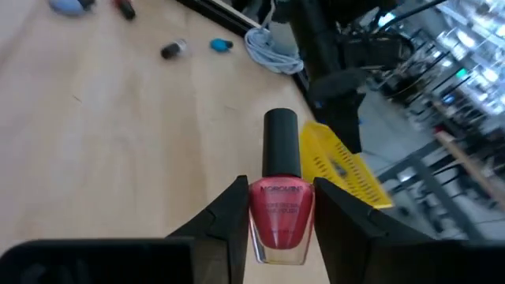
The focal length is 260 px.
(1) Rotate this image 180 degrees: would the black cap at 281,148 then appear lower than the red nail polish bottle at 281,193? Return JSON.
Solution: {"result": "yes"}
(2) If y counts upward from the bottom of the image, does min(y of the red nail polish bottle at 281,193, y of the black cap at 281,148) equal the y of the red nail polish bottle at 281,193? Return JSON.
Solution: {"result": "yes"}
